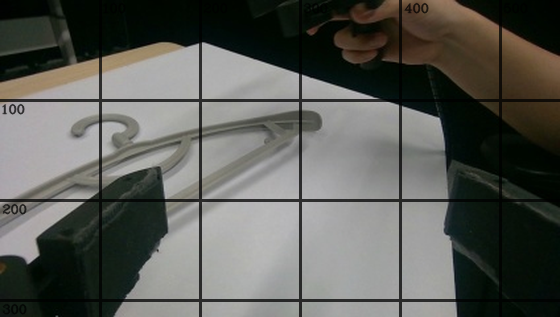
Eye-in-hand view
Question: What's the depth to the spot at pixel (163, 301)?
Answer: 7.6 in from the camera.

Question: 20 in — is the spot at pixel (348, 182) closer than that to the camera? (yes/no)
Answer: Yes

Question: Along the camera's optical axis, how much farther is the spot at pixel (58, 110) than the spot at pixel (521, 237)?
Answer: About 10.9 in further away.

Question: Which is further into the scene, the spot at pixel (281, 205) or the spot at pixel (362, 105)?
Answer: That's the spot at pixel (362, 105).

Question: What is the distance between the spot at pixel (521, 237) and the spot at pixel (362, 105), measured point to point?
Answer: About 17.2 in.

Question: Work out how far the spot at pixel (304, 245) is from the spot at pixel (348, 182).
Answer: I'd say 4.0 in.

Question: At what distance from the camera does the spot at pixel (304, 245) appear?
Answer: Its depth is about 9.7 in.

